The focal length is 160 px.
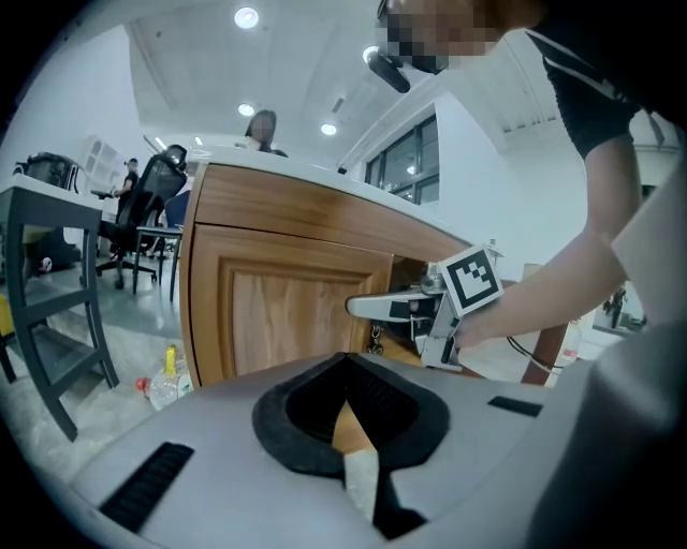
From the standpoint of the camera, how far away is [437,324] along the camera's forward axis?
16.8 cm

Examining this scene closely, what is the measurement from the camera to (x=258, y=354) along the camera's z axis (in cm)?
19.1

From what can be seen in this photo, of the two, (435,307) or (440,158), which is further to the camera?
(440,158)

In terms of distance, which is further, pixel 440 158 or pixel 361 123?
pixel 361 123

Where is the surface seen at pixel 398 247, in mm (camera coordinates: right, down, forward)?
(90, -41, 263)

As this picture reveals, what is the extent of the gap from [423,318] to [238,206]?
0.27 metres

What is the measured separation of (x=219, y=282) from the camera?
16.2cm

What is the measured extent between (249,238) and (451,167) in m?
3.57

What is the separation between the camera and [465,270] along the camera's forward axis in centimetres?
15.5

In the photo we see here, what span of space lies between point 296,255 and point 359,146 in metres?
6.33

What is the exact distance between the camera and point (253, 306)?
7.31 inches

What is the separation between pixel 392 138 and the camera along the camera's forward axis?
4103 mm

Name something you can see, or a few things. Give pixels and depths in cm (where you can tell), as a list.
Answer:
- plastic bottle [166, 375]
- wooden cabinet [291, 221]: 19.0 cm

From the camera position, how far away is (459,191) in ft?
7.49

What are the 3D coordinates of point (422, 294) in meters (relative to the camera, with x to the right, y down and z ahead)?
(0.096, 0.028, 0.189)

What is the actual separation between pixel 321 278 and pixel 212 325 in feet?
0.50

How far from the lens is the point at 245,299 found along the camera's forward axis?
18.1cm
